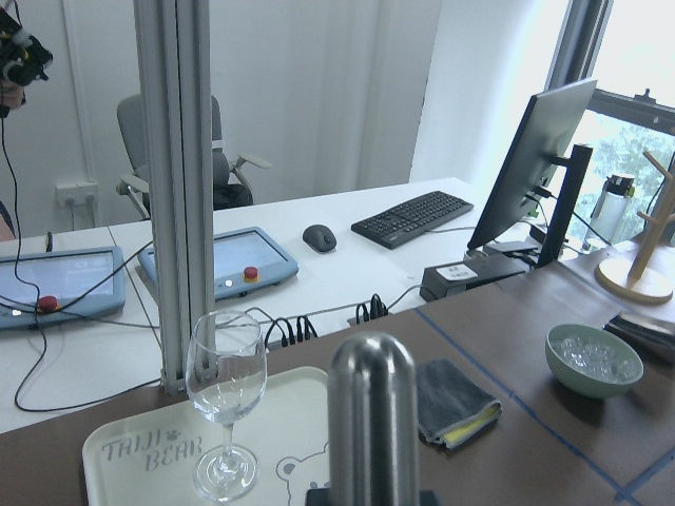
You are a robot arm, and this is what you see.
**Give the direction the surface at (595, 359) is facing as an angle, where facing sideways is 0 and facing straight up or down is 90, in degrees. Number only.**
81

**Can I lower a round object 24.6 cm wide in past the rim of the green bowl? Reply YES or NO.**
NO

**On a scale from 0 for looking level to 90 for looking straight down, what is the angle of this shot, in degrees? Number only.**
30

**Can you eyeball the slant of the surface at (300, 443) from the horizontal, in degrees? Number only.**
1

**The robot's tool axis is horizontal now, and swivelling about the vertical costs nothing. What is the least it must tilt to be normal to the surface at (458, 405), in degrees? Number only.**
88

